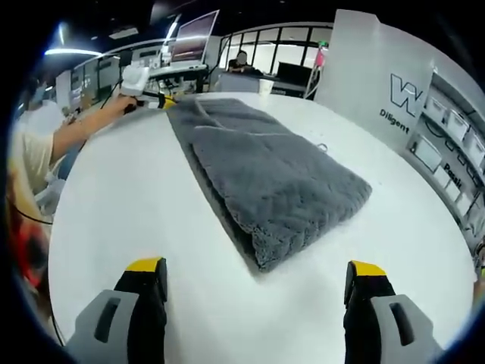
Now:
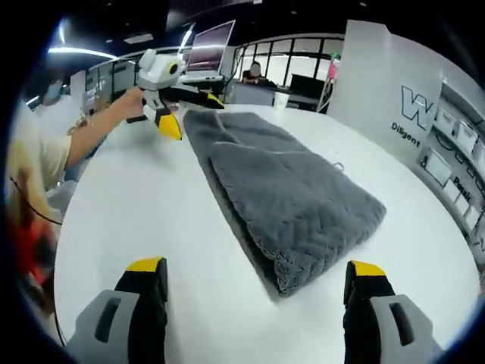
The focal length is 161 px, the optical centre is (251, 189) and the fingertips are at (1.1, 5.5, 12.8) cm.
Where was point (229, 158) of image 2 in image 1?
[209, 140]
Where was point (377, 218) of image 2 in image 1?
[362, 196]
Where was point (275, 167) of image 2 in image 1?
[256, 148]
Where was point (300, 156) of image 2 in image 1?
[282, 137]
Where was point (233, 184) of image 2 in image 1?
[212, 163]
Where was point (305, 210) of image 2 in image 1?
[285, 186]
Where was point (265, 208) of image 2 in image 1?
[244, 184]
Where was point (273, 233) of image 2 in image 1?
[251, 207]
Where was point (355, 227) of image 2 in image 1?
[338, 202]
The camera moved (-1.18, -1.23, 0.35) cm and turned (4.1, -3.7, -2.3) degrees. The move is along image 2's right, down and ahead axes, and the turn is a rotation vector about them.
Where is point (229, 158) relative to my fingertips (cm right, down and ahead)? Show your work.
In image 1: (209, 140)
Lens distortion: small
With the camera's turn undone = (209, 140) rotated by (-4.1, 3.7, 2.3) degrees = (222, 152)
Shift in x = 222 − 229 = -7 px, too small to triangulate
Depth by eye ≈ 23.1 cm
Right of the camera = (x − centre x) × depth / focal length = (229 − 251) × 23.1 / 161 = -3.2 cm
Down from the camera = (y − centre y) × depth / focal length = (158 − 189) × 23.1 / 161 = -4.4 cm
Offset = (right, down, depth) − fingertips = (-3.2, -4.4, 23.1) − (1.1, 5.5, 12.8) = (-4.3, -9.9, 10.3) cm
Between the fingers? no
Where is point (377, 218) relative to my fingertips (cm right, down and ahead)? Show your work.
In image 1: (362, 196)
Lens distortion: too large to triangulate
Depth by eye ≈ 19.4 cm
Right of the camera ≈ 19.8 cm
Down from the camera ≈ 4.5 cm
Offset = (right, down, depth) − fingertips = (19.8, 4.5, 19.4) − (1.1, 5.5, 12.8) = (18.7, -1.0, 6.6) cm
Between the fingers? no
